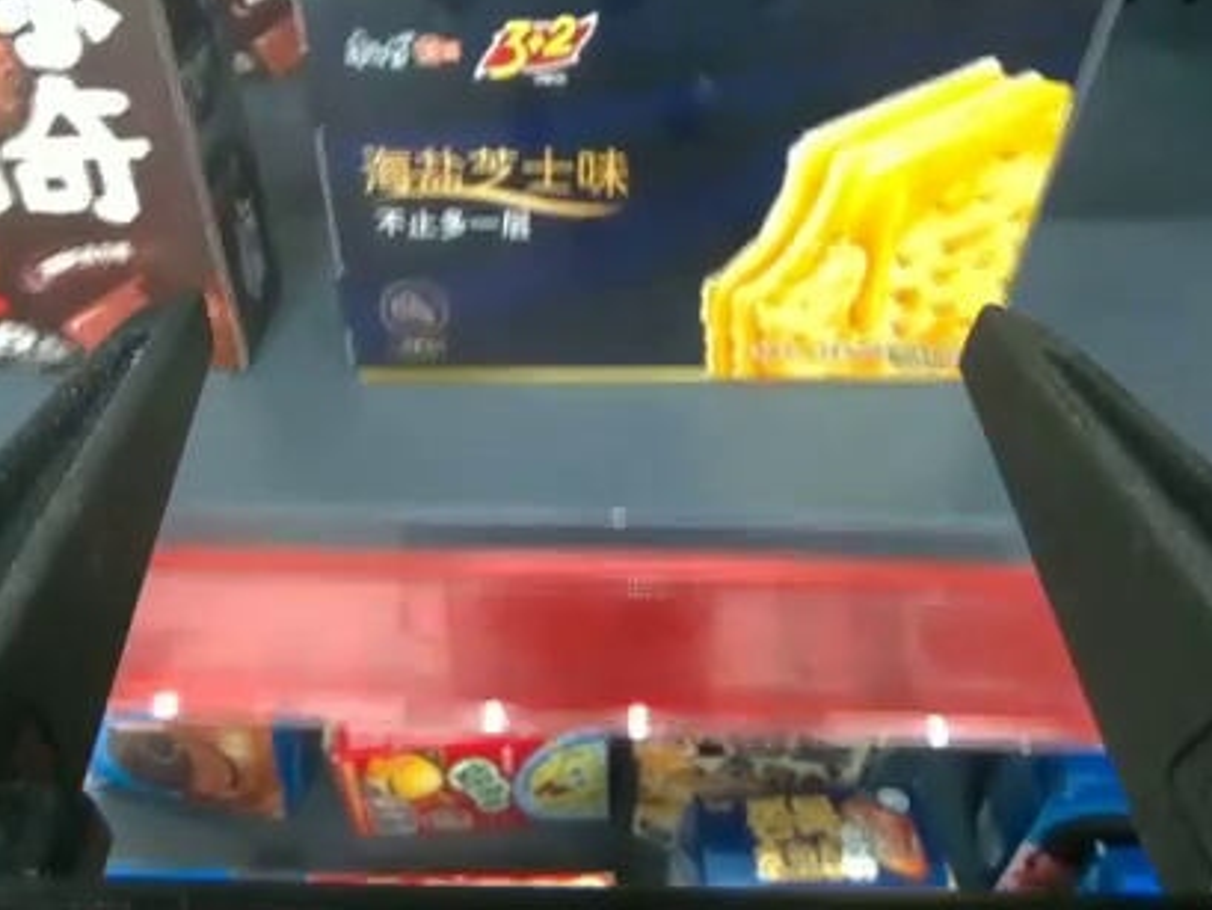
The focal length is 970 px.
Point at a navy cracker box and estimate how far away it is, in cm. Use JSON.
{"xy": [697, 125], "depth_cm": 20.8}
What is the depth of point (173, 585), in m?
0.217
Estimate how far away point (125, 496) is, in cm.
10.2
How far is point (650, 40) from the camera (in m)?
0.198
